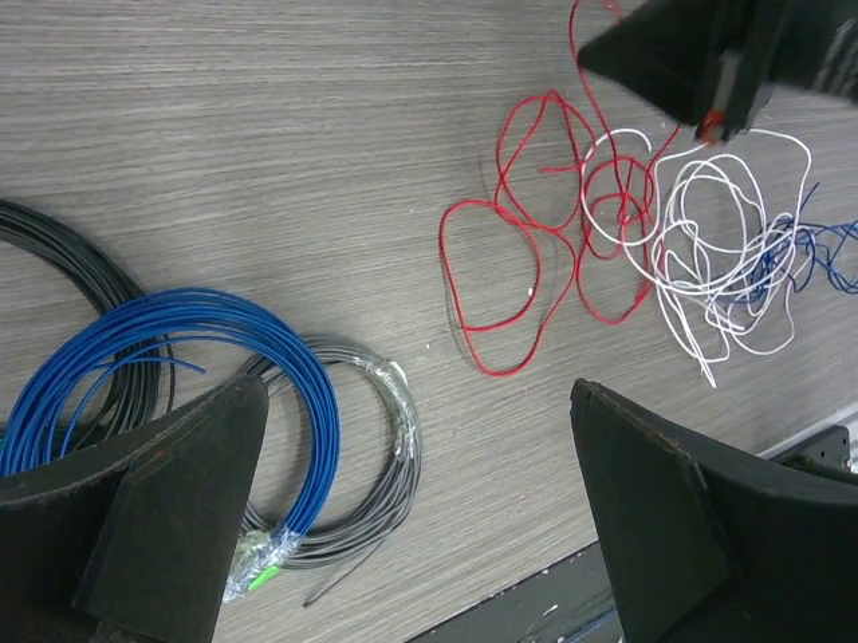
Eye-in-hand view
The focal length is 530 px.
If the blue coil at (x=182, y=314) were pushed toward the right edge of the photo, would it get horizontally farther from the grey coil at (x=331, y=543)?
no
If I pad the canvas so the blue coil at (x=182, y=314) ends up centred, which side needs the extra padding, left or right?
left
